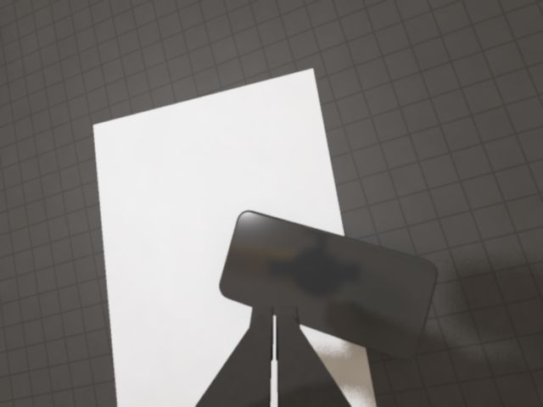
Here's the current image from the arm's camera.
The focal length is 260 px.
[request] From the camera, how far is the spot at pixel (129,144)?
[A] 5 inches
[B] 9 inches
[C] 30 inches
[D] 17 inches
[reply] B
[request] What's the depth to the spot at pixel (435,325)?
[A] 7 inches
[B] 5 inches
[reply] A
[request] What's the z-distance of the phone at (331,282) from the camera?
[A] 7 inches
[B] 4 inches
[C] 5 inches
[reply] A
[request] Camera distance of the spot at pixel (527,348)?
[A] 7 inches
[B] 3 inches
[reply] A
